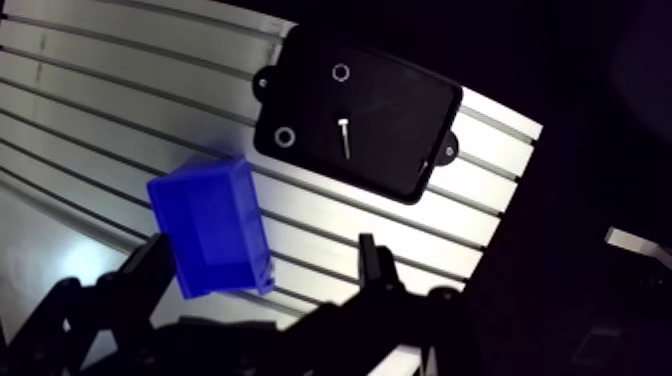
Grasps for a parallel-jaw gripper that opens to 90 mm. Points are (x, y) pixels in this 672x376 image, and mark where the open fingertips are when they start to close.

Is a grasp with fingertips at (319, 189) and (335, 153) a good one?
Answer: Yes

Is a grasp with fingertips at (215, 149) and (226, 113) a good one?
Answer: No

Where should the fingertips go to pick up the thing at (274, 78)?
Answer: [[329, 183], [337, 162]]

